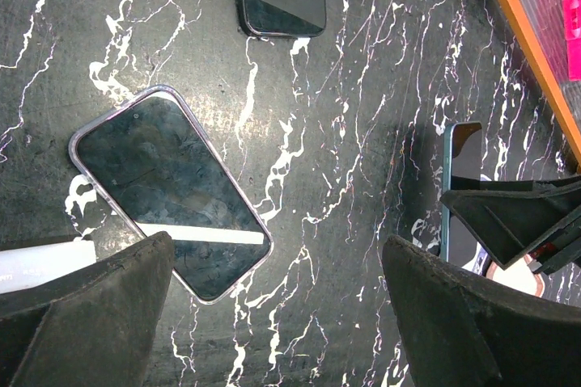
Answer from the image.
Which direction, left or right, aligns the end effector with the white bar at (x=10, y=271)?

left

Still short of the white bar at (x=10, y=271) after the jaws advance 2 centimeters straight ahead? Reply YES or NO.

NO

